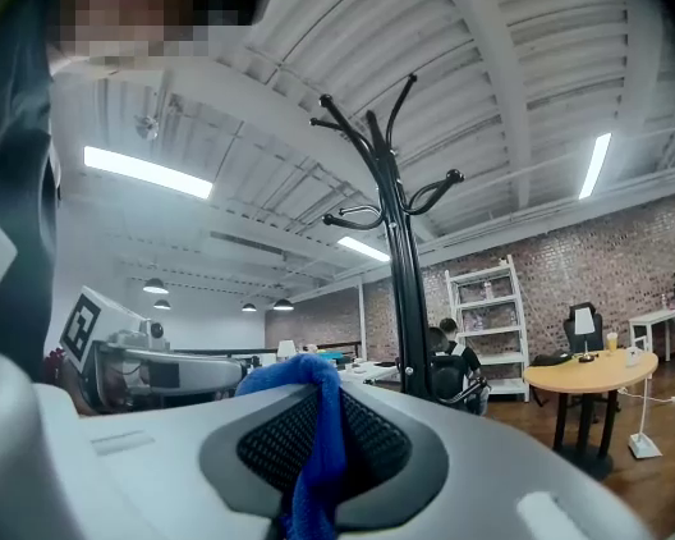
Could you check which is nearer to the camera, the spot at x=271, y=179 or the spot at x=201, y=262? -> spot at x=271, y=179
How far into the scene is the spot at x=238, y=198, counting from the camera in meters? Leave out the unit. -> 2.46
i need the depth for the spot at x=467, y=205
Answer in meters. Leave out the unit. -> 2.78
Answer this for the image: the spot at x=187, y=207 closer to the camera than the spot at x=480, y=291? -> Yes.
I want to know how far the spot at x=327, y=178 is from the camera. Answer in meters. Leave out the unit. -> 2.28
